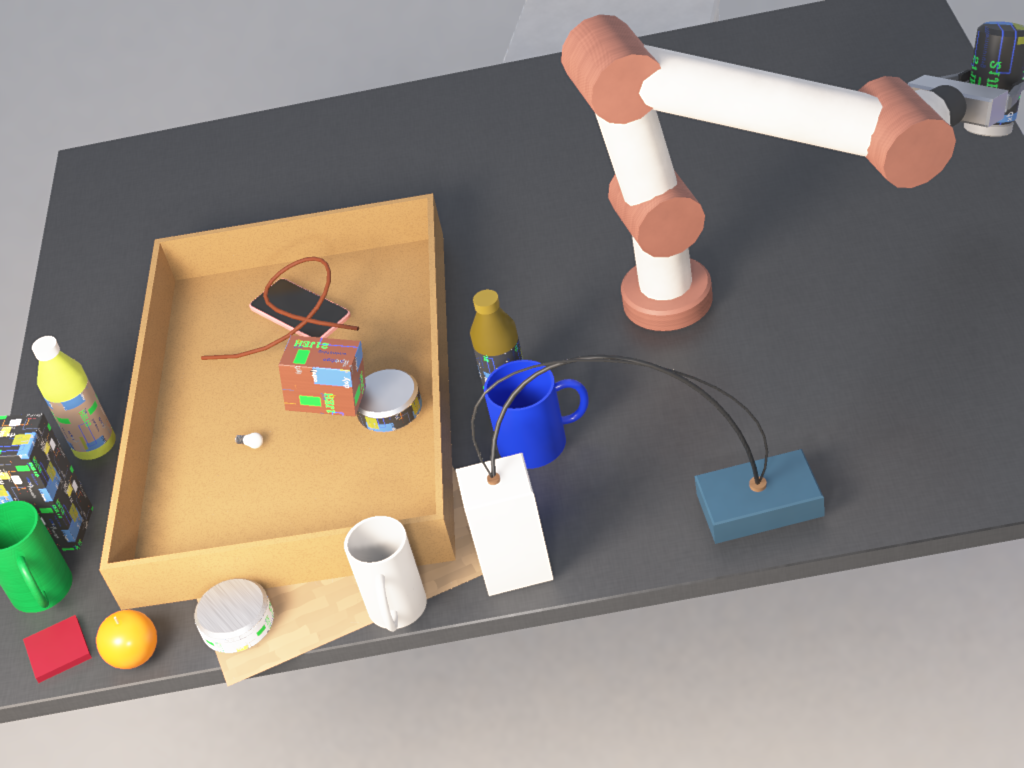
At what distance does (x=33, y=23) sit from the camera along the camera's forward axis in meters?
4.843

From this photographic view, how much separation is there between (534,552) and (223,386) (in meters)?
0.572

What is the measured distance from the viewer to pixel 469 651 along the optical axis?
2.914 meters

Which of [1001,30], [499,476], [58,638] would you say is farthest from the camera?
[1001,30]

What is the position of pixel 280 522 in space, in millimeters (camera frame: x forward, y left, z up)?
(1923, 280, -167)

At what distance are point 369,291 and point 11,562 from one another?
630 millimetres

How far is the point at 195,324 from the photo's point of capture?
2.214 m

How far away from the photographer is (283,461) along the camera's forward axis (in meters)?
1.996

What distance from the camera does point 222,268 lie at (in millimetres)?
2281

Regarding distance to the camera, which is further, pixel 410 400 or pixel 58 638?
pixel 410 400

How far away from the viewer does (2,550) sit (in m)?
1.810

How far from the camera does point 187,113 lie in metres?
4.348

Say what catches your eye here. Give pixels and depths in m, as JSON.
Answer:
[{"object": "mug", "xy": [30, 560], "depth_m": 1.835}, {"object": "tile", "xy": [57, 648], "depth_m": 1.831}]

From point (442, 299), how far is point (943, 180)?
0.705m

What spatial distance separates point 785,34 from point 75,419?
4.067ft

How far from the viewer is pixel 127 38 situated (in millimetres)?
4687

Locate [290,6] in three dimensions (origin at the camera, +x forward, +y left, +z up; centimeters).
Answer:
(466.5, 65.0, 110.7)

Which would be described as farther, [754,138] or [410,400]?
[754,138]
